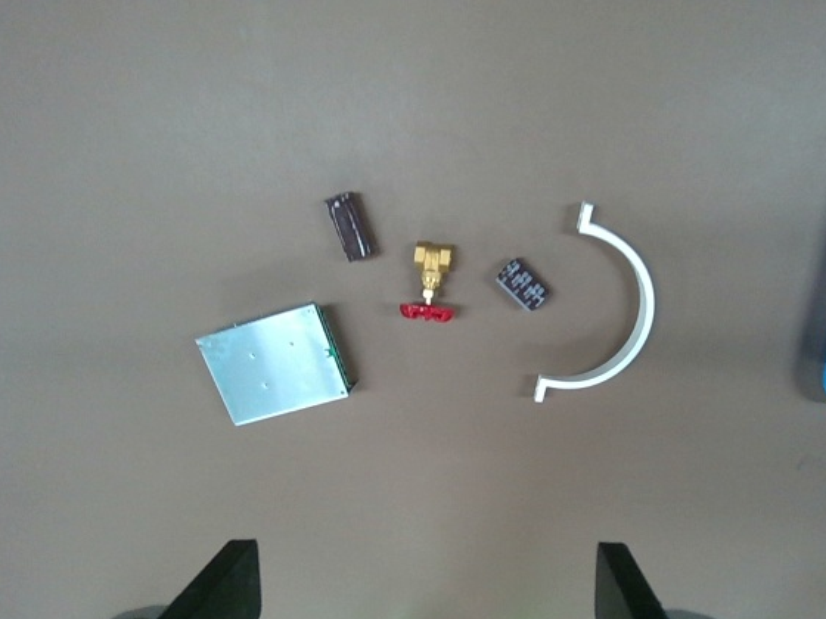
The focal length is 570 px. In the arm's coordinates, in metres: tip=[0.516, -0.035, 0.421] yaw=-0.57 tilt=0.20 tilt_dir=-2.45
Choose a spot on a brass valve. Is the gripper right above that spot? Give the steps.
Brass valve: pixel (431, 257)
Where the gripper would land: (478, 302)
Offset right in the picture ~ -0.042 m
Offset up in the picture ~ 0.049 m
Picture right, in the arm's axes = (cos(yaw), sin(yaw)) = (cos(-0.57), sin(-0.57)) = (0.842, -0.540)
Picture up, in the arm's axes = (-sin(yaw), cos(yaw)) = (0.540, 0.842)
Move = offset right * picture right + offset up * picture up = -0.042 * (0.842, -0.540) + 0.049 * (0.540, 0.842) = (-0.009, 0.064) m
Goal = tip + move = (0.516, -0.035) + (-0.009, 0.064) = (0.507, 0.029) m
Distance to move = sqrt((-0.009)**2 + 0.064**2) = 0.065 m
Lined up (within 0.02 m)? 0.065 >= 0.02, so no
